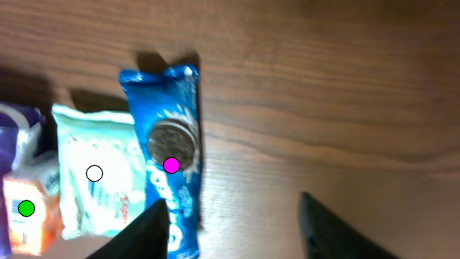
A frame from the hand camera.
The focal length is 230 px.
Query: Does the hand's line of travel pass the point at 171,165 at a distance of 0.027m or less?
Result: No.
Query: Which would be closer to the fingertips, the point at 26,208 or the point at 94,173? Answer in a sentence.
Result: Considering the point at 26,208 and the point at 94,173, the one nearest the gripper tips turns out to be the point at 94,173.
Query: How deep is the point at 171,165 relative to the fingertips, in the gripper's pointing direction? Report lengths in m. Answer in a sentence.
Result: The fingertips would draw even with the point at 171,165 after a forward move of 0.079m.
